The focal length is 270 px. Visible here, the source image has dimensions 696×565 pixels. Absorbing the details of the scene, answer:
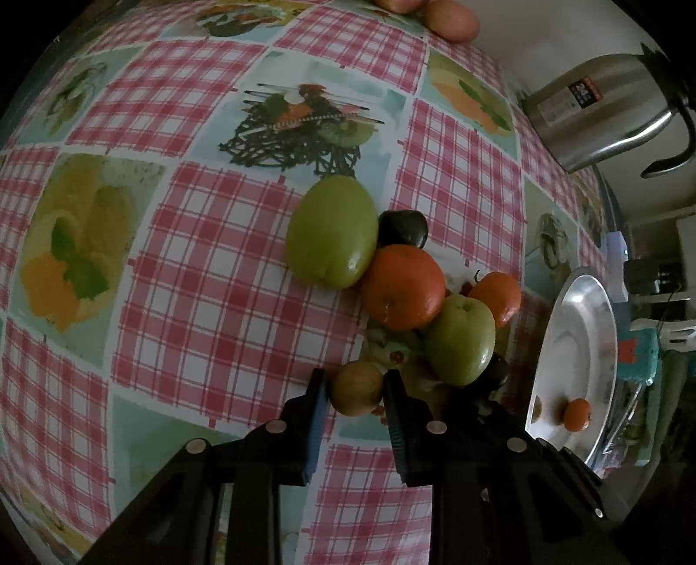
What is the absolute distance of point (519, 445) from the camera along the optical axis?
0.212ft

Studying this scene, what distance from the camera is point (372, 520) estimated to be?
128mm

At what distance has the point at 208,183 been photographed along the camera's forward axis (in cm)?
11.4

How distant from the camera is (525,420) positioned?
13.5cm

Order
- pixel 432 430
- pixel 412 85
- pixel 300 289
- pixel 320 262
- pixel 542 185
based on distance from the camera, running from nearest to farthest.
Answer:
pixel 432 430
pixel 320 262
pixel 300 289
pixel 412 85
pixel 542 185

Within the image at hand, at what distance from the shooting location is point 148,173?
0.334ft

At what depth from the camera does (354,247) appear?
0.102 metres

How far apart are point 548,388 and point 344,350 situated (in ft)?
0.664

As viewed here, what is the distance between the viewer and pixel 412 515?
5.38 inches

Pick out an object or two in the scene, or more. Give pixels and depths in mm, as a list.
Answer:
- small brown fruit (357, 386): 112 mm
- dark plum (402, 228): 125 mm

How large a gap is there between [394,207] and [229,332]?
0.112 meters

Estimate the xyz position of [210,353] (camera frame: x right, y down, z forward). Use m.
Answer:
(-0.067, 0.023, 0.112)

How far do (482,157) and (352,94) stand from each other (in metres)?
0.115

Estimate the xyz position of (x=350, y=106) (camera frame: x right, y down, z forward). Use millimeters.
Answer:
(-2, -132, 142)

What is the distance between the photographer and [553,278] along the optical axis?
19.9 centimetres

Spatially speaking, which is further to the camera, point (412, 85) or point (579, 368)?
point (579, 368)

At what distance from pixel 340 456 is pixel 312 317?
0.077 meters

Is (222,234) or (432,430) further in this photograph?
(222,234)
